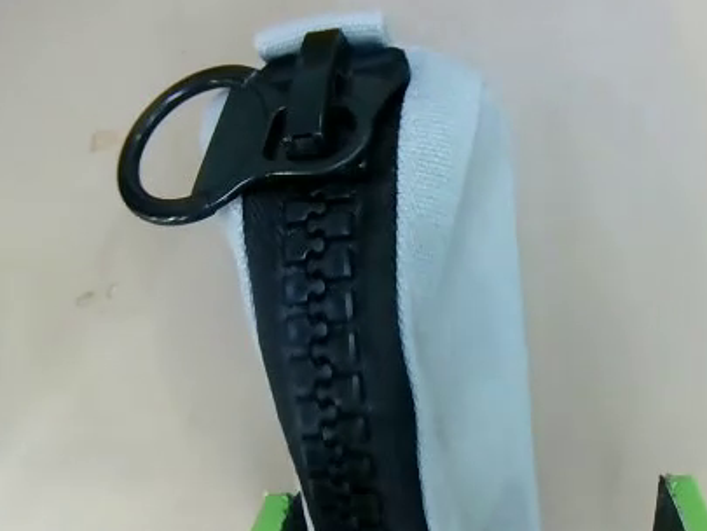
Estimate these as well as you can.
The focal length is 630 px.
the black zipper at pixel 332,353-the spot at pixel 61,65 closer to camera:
the black zipper at pixel 332,353
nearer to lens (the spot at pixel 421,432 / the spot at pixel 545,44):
the spot at pixel 421,432
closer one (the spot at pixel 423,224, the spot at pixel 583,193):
the spot at pixel 423,224
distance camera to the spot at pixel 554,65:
0.196 metres
